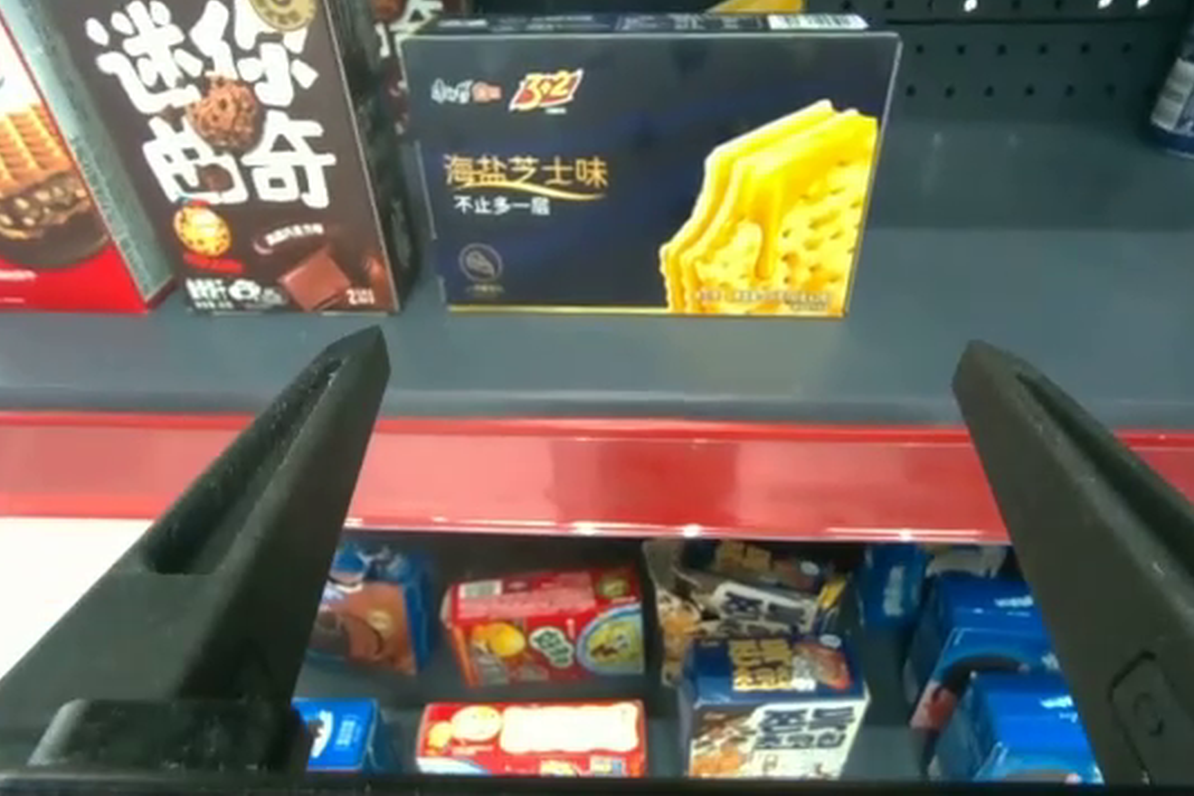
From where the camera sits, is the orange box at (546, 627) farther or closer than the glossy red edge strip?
Farther
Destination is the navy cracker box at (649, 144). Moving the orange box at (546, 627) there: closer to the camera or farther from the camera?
Closer
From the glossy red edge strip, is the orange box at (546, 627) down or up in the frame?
Down
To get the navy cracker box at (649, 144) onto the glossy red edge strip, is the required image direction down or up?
Down
